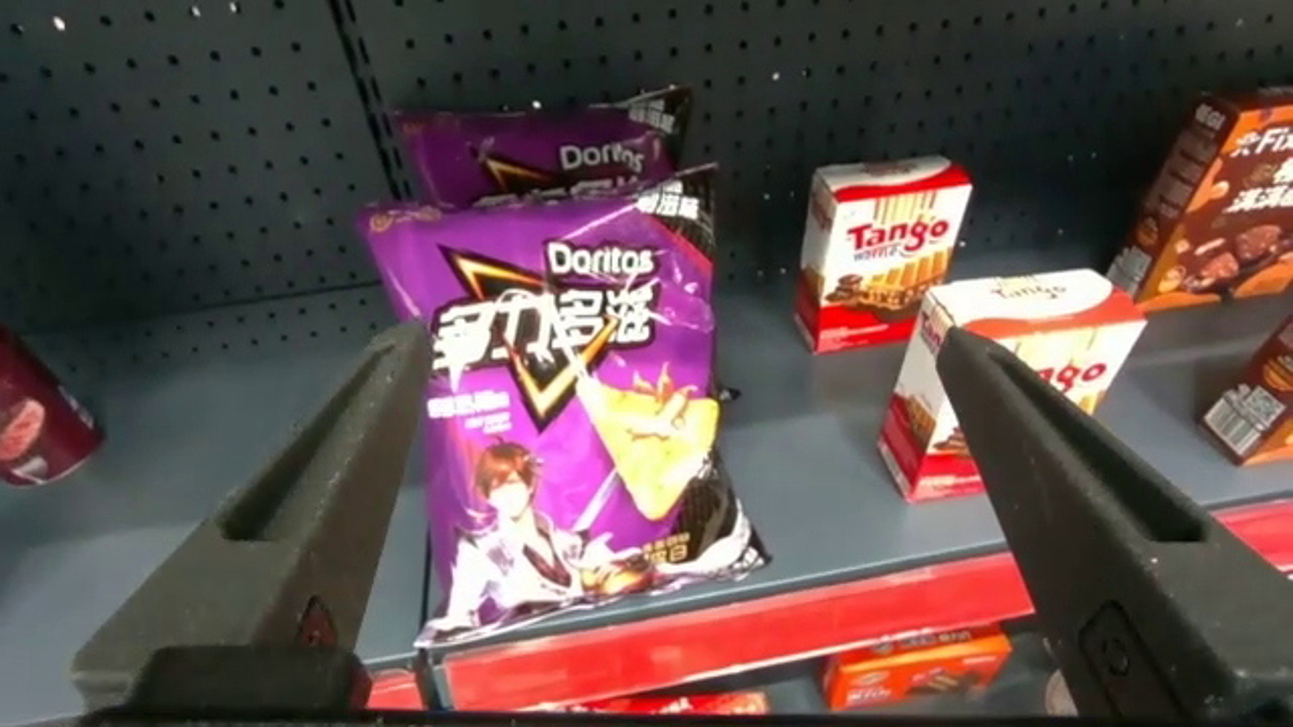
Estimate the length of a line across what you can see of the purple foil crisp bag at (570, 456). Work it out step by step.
Real size ≈ 21.8 cm
Edge pixels: (536, 201), (591, 605)
Size in pixels = √((591 - 536)² + (605 - 201)²) = 408 px
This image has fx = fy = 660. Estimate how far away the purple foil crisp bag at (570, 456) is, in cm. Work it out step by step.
Distance from the camera = focal length · real size / size in pixels = 660 · 21.8 / 408 = 35.3 cm
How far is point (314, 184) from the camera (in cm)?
48.0
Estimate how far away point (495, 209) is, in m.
0.351
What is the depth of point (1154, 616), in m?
0.073
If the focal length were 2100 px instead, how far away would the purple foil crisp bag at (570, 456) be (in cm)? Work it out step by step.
Distance from the camera = focal length · real size / size in pixels = 2100 · 21.8 / 408 = 112.2 cm
